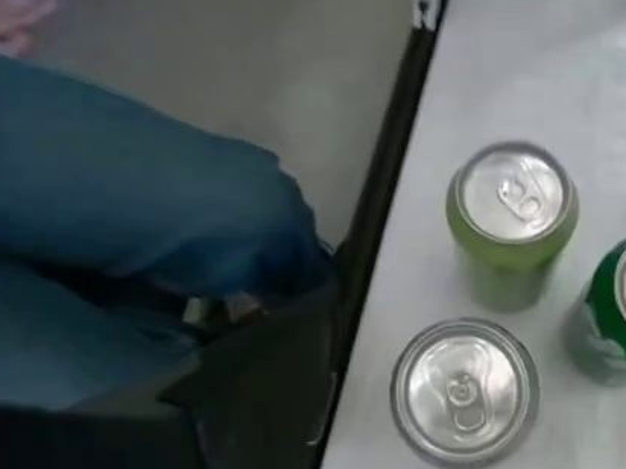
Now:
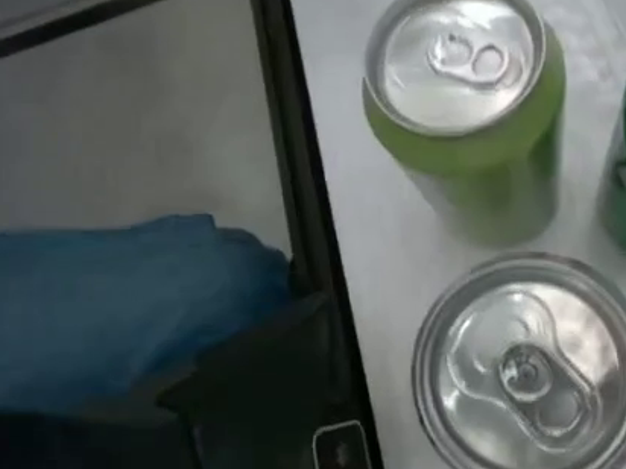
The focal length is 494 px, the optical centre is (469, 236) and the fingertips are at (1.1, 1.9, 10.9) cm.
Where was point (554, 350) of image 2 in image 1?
[483, 385]
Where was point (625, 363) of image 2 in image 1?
[517, 409]
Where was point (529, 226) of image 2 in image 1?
[513, 305]
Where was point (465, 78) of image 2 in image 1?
[512, 209]
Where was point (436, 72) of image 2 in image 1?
[498, 197]
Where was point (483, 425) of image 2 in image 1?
[426, 406]
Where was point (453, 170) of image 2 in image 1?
[481, 256]
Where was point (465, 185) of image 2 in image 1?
[484, 268]
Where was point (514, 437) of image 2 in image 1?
[439, 421]
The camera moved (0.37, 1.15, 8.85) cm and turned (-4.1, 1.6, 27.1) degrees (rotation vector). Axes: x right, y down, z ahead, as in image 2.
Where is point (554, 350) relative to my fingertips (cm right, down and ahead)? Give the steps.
Same point in image 1: (483, 385)
Lens distortion: small
Without the rotation = (483, 385) rotated by (4.1, -1.6, -27.1) degrees = (526, 329)
Parallax in x = 526 - 554 = -28 px
Pixels from centre = 526 - 469 = 57 px
Depth = (focal length * move right - pixels from centre * move ahead) / parallax = (494 * 0.37 - 57 * 8.85) / (-28) = (182.78 - 504.45) / (-28) = -321.67 / (-28) = 11.5 cm
Right of the camera = (x - centre x) * depth / focal length = (554 - 469) * 11.5 / 494 = 2.0 cm
Down from the camera = (y - centre y) * depth / focal length = (350 - 236) * 11.5 / 494 = 2.7 cm
From the fingertips = (right, down, depth) - fingertips = (2.0, 2.7, 11.5) - (1.1, 1.9, 10.9) = (0.9, 0.8, 0.6) cm
Between the fingers? yes
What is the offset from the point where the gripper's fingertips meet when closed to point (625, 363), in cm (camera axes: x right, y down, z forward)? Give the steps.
Same point in image 1: (517, 409)
Lens distortion: small
Without the rotation = (517, 409) rotated by (4.1, -1.6, -27.1) degrees = (566, 334)
Parallax in x = 566 - 625 = -59 px
Pixels from centre = 566 - 469 = 97 px
Depth = (focal length * move right - pixels from centre * move ahead) / parallax = (494 * 0.37 - 97 * 8.85) / (-59) = (182.78 - 858.45) / (-59) = -675.67 / (-59) = 11.5 cm
Right of the camera = (x - centre x) * depth / focal length = (625 - 469) * 11.5 / 494 = 3.6 cm
Down from the camera = (y - centre y) * depth / focal length = (363 - 236) * 11.5 / 494 = 3.0 cm
From the fingertips = (right, down, depth) - fingertips = (3.6, 3.0, 11.5) - (1.1, 1.9, 10.9) = (2.5, 1.1, 0.6) cm
Between the fingers? maybe
